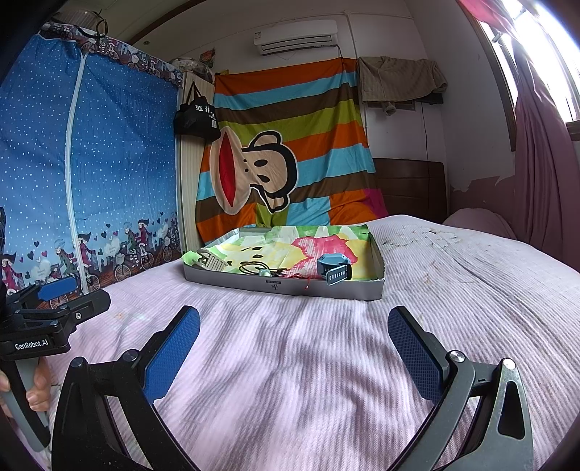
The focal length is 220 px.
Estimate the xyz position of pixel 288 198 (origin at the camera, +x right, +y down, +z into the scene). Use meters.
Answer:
(-0.021, -0.321, 1.549)

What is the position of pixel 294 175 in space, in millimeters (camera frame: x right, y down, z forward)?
(24, -511, 1604)

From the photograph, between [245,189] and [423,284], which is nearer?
[423,284]

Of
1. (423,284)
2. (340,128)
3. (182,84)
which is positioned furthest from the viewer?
(340,128)

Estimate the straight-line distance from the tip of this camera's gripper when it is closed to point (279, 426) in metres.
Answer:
0.11

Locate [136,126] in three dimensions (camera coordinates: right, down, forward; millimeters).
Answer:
(-802, -612, 825)

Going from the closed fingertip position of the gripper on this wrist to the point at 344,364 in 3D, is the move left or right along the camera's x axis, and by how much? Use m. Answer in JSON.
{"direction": "right", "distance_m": 0.049}

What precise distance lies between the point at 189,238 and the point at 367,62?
204.2 centimetres

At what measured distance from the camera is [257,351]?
0.22 m

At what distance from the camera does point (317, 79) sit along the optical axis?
5.023 feet

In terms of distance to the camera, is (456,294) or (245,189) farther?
(245,189)

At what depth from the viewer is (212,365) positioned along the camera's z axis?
199mm

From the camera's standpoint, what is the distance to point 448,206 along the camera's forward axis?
58.54 inches

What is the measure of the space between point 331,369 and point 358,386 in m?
0.03

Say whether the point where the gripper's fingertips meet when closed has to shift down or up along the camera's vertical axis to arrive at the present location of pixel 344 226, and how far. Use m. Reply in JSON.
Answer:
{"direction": "up", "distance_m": 0.079}

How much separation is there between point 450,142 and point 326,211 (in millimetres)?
1241

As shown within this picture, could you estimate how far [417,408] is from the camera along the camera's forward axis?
12.0 centimetres

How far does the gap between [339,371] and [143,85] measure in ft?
4.86

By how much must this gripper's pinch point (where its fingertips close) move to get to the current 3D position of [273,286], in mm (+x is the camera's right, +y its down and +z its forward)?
(-28, 27, 205)

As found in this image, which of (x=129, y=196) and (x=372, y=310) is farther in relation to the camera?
(x=129, y=196)

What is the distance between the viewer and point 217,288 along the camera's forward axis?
1.140 ft

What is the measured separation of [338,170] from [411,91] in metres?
1.01

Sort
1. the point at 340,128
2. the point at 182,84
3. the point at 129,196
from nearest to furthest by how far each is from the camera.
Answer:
the point at 129,196 → the point at 182,84 → the point at 340,128

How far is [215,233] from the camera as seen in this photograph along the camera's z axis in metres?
1.50

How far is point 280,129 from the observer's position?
1625 mm

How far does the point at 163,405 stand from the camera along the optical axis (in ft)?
0.43

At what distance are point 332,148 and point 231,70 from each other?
145.9cm
